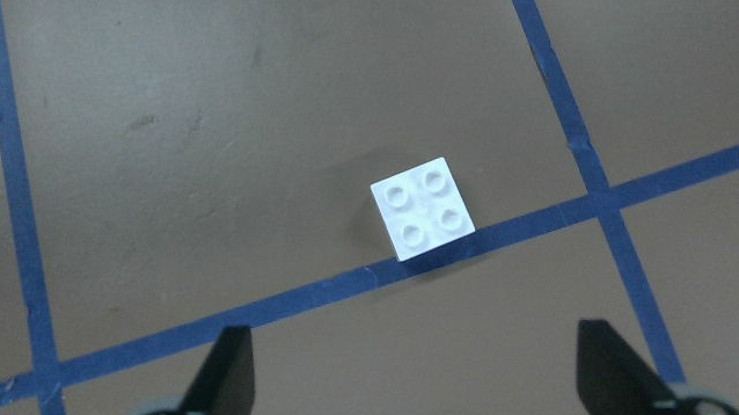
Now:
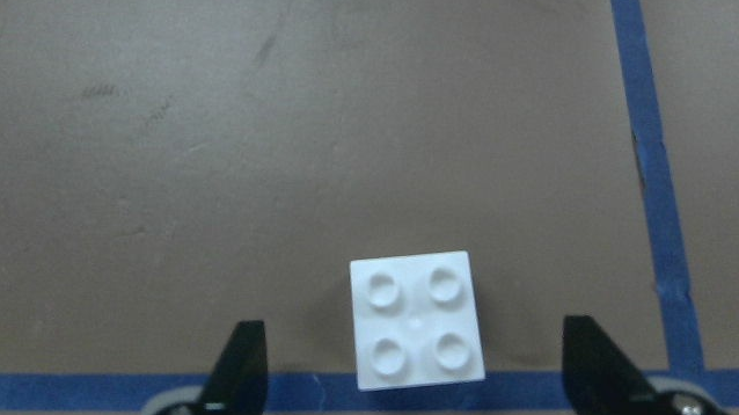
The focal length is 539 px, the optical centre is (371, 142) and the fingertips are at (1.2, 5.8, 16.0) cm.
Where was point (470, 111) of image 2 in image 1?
[418, 62]
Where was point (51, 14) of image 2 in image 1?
[81, 74]
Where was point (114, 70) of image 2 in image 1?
[147, 103]
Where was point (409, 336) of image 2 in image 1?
[422, 219]
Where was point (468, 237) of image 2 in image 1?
[440, 147]
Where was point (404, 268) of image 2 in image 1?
[406, 179]
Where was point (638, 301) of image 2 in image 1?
[559, 157]
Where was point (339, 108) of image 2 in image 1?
[326, 85]
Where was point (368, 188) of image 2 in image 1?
[364, 134]
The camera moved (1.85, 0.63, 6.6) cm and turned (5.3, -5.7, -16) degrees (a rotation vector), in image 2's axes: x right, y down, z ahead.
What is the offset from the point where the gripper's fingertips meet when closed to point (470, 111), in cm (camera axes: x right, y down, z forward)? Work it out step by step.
In image 1: (418, 62)
Lens distortion: small, but the point shifts too little to triangulate reliably
Depth ≈ 17.7 cm
Right of the camera = (x − centre x) × depth / focal length = (470 − 371) × 17.7 / 539 = 3.3 cm
Down from the camera = (y − centre y) × depth / focal length = (111 − 142) × 17.7 / 539 = -1.0 cm
Offset = (right, down, depth) − fingertips = (3.3, -1.0, 17.7) − (1.2, 5.8, 16.0) = (2.1, -6.8, 1.7) cm
Between the fingers? no
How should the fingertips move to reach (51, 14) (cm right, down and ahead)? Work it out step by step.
In image 1: (81, 74)
Lens distortion: small
Without the rotation = (81, 74) rotated by (-5.3, 5.7, 16) degrees = (171, 60)
Disparity in x = 171 − 51 = 120 px
Pixels from centre = 171 − 371 = -200 px
Depth = (focal length × move right − pixels from centre × move ahead) / disparity = (539 × 1.85 − (-200) × 6.6) / 120 = (997.15 − (-1320)) / 120 = 2317.15 / 120 = 19.3 cm
Right of the camera = (x − centre x) × depth / focal length = (51 − 371) × 19.3 / 539 = -11.5 cm
Down from the camera = (y − centre y) × depth / focal length = (14 − 142) × 19.3 / 539 = -4.6 cm
Offset = (right, down, depth) − fingertips = (-11.5, -4.6, 19.3) − (1.2, 5.8, 16.0) = (-12.7, -10.4, 3.3) cm
Between the fingers? no
